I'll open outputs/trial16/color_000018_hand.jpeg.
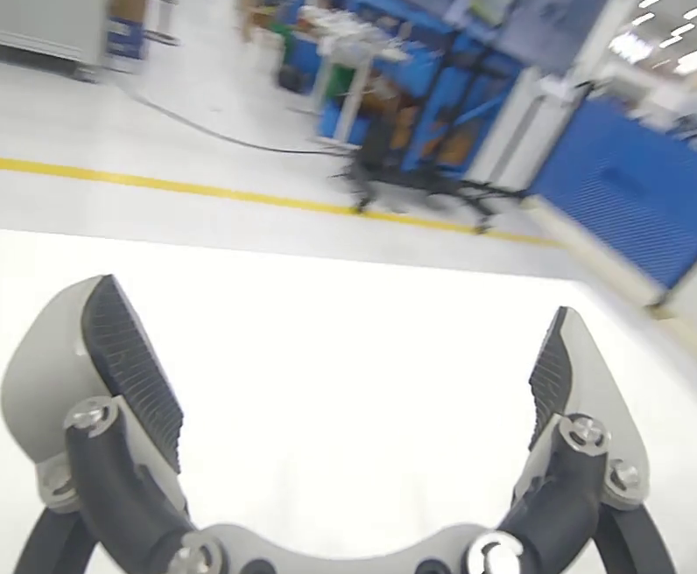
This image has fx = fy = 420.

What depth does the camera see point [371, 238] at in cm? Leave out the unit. 224
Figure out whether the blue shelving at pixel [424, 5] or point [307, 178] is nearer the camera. blue shelving at pixel [424, 5]
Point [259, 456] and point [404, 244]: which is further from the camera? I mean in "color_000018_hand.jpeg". point [404, 244]
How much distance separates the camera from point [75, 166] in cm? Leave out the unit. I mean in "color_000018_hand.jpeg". 182
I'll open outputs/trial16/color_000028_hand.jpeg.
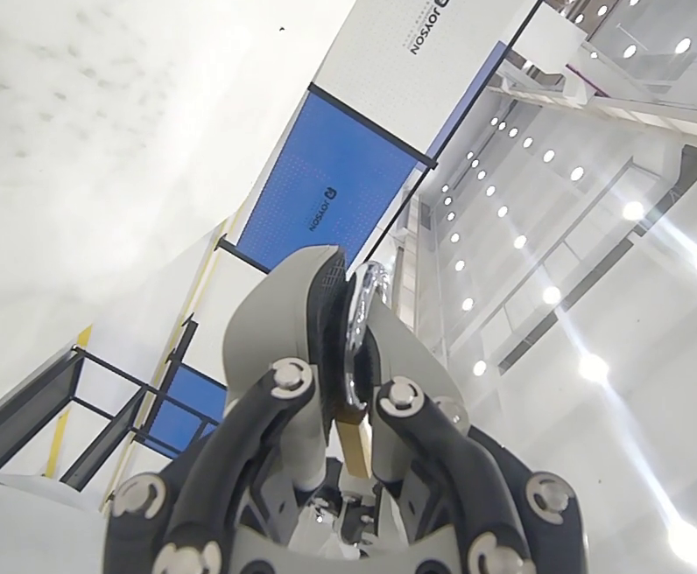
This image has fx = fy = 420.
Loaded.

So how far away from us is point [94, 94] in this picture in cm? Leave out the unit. 18
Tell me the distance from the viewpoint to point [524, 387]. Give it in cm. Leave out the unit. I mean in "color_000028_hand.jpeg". 831
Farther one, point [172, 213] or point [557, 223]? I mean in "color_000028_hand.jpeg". point [557, 223]
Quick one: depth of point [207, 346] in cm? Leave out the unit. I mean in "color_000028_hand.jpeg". 465
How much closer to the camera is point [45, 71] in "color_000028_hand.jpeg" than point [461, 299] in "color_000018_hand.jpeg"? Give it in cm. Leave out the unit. 46
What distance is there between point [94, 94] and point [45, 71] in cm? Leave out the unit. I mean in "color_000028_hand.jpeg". 3
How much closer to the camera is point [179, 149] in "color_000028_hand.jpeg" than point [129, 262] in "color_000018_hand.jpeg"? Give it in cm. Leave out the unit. 13
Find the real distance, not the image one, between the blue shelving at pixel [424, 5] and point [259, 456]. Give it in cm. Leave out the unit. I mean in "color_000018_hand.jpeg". 232
